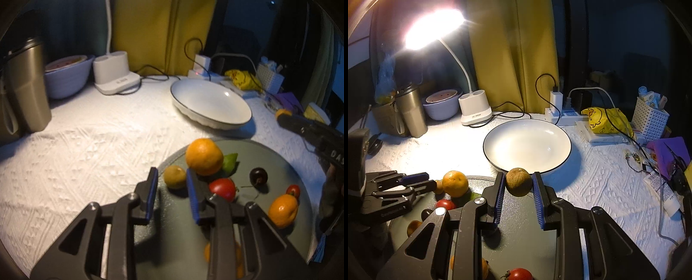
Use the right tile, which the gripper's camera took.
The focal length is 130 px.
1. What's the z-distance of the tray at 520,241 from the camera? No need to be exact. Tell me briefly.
Measured from the camera, the tray at 520,241 is 14 cm away.
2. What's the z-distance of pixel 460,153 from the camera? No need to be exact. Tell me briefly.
Measured from the camera, pixel 460,153 is 29 cm away.
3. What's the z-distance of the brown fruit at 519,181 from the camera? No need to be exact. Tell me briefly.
Measured from the camera, the brown fruit at 519,181 is 11 cm away.
